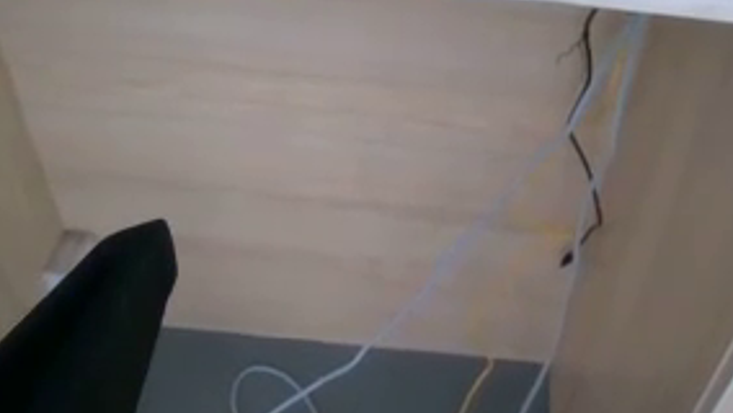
How far is pixel <556, 372> from me, looking through this camera? Report lengths in inches. Roughly is fine. Answer in JSON.
=> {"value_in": 48}
whats closer to the camera pixel <692, 163> or pixel <473, 401>
Answer in JSON.
=> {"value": "pixel <692, 163>"}
Please determine whether pixel <331, 329> is closer to the camera than pixel <633, 86>. Answer in JSON.
=> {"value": false}
